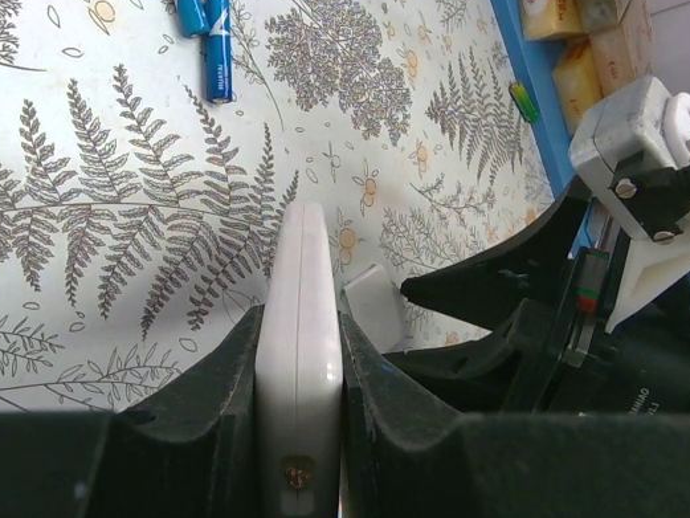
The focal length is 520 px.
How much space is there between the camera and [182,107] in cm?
20.5

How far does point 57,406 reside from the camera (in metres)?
0.167

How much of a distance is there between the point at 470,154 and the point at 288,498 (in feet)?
1.103

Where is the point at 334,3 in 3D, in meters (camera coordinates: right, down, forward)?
(-0.006, -0.136, 0.276)

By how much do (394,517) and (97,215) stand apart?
157 mm

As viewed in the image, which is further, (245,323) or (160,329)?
(160,329)

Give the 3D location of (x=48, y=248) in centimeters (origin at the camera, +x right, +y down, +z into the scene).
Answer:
(-9.9, -0.4, 16.5)

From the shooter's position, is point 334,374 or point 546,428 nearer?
point 546,428

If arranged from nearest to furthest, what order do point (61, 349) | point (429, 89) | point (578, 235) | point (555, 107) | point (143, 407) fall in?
point (143, 407) → point (61, 349) → point (578, 235) → point (429, 89) → point (555, 107)

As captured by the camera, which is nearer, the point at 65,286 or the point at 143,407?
the point at 143,407

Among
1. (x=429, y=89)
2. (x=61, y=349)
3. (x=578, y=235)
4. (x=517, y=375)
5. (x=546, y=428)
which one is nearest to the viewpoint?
(x=546, y=428)

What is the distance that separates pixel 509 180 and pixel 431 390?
0.869 ft

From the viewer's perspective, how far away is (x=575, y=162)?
169 millimetres

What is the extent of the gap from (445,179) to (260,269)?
0.581 feet

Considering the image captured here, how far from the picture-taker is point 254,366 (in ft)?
0.319

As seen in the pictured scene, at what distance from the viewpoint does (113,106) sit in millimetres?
183

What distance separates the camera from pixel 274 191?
0.797 ft

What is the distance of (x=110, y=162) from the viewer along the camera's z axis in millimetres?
182

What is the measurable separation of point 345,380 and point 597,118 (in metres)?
0.135

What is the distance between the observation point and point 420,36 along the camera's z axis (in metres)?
0.340

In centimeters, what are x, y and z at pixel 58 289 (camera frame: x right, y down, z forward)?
(-9.7, 1.0, 16.8)

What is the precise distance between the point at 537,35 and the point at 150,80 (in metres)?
0.349

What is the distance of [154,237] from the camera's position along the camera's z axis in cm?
19.5
